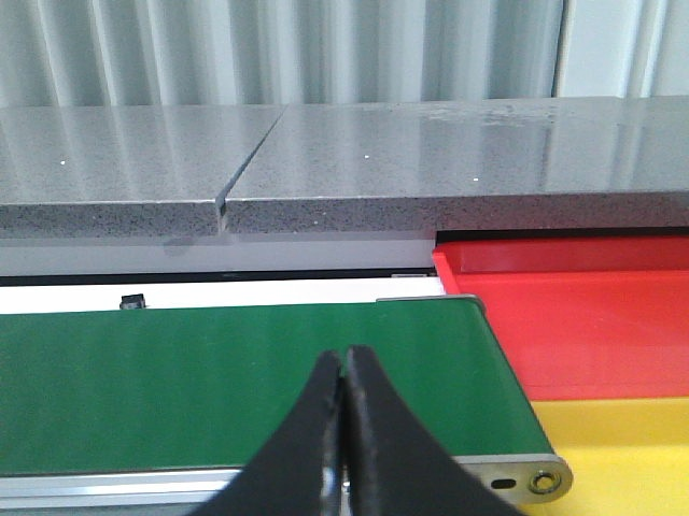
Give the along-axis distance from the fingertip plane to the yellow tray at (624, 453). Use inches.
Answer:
approximately 6.8 inches
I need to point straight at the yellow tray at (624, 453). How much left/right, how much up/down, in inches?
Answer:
right: 6.9 inches, down: 6.7 inches
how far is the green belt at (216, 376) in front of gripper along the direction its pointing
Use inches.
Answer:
approximately 6.6 inches
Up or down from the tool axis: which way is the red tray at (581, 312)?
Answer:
down
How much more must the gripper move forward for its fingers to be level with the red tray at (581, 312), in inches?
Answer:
approximately 13.5 inches
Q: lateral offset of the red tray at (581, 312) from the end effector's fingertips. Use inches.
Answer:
right: 8.5 inches
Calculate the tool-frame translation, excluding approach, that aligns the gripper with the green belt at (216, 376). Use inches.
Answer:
left: 3.1 inches, down: 4.4 inches
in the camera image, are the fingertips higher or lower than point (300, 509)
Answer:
higher
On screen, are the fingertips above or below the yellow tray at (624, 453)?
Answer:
above
